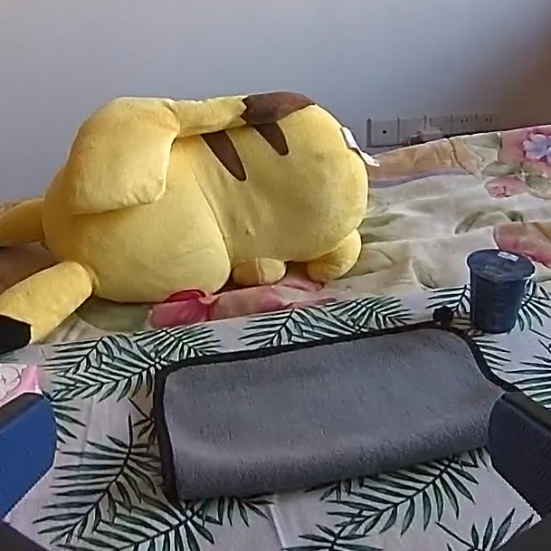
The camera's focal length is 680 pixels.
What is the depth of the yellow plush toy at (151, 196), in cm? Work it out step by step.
Physical size ≈ 23.0 cm
Edges: (130, 97), (173, 297)
Size in the image = √((173 − 130)² + (297 − 97)²) = 205 px
Depth = focal length × physical size ÷ size in the image = 680 × 23.0 ÷ 205 = 76.3 cm
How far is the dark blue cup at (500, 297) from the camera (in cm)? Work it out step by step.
Physical size ≈ 8.2 cm
Edges: (500, 251), (500, 333)
Size in the image = 333 − 251 = 82 px
Depth = focal length × physical size ÷ size in the image = 680 × 8.2 ÷ 82 = 68.0 cm
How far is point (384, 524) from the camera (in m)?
0.433
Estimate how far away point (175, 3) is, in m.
1.608
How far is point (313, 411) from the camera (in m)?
0.535
